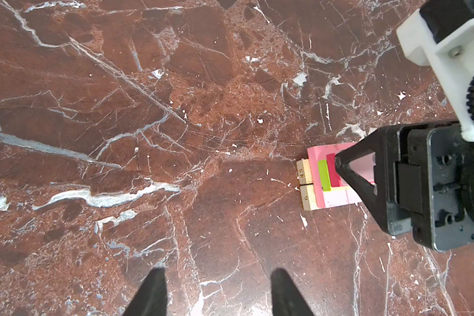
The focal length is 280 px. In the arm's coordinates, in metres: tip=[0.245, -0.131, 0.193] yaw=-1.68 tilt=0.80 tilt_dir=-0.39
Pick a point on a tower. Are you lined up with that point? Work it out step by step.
Tower: at (323, 180)
Going straight down, the gripper lands at: (165, 242)
Error right in the picture ≈ 0.152 m
Error up in the picture ≈ 0.055 m
Picture right, in the arm's axes = (cos(yaw), sin(yaw)) = (cos(-1.68), sin(-1.68)) = (-0.109, -0.994)
Picture up, in the arm's axes = (-sin(yaw), cos(yaw)) = (0.994, -0.109)
Move = error right × picture right + error up × picture up = 0.152 × (-0.109, -0.994) + 0.055 × (0.994, -0.109) = (0.038, -0.157) m
Target = tip + move = (0.245, -0.131) + (0.038, -0.157) = (0.283, -0.288) m
Distance to move = √(0.038² + (-0.157)²) = 0.162 m
Lined up (within 0.02 m)? 0.162 ≥ 0.02, so no
